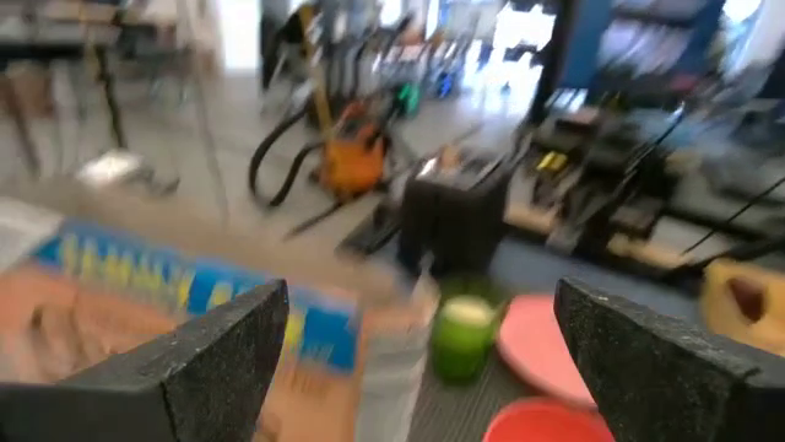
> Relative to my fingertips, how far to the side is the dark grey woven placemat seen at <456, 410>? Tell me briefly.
Close to 5.9 centimeters right.
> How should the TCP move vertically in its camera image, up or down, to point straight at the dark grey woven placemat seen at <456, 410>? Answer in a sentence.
It has to go down to point at the dark grey woven placemat seen at <456, 410>.
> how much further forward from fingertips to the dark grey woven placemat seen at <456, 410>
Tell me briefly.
Still 25.9 centimeters.
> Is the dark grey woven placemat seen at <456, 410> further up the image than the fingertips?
No.
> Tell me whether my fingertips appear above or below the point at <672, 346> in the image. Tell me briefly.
The fingertips appear above the point at <672, 346> in the image.
